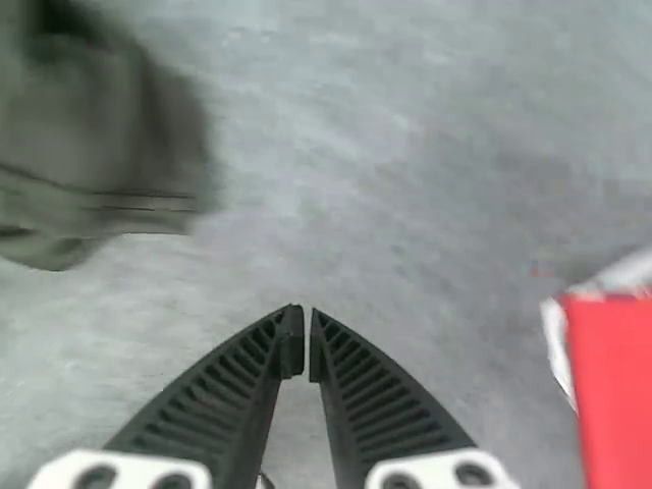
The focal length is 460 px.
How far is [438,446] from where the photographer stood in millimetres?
83

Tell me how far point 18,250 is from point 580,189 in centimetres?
29.7

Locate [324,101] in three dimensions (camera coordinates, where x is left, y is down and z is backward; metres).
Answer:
(0.006, -0.077, -0.246)

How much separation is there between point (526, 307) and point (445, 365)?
6.0cm

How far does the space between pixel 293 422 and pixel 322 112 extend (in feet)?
0.593

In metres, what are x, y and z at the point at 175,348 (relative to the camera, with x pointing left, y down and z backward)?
(0.091, 0.059, -0.262)

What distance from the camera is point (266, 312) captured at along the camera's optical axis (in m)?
0.263

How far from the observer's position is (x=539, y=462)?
0.981ft

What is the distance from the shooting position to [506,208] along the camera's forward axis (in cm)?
26.6

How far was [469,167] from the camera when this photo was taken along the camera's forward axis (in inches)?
10.22

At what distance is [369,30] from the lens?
24.2cm

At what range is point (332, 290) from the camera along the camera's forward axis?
10.41 inches

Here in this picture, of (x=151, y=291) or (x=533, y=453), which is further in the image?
(x=533, y=453)

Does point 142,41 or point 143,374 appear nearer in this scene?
point 142,41

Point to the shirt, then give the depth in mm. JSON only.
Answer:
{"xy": [80, 153], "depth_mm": 193}

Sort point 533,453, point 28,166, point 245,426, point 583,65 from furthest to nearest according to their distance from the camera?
point 533,453 > point 583,65 > point 28,166 > point 245,426

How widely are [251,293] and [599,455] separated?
20.2 cm

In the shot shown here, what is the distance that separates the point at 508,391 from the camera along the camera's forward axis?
28.7cm
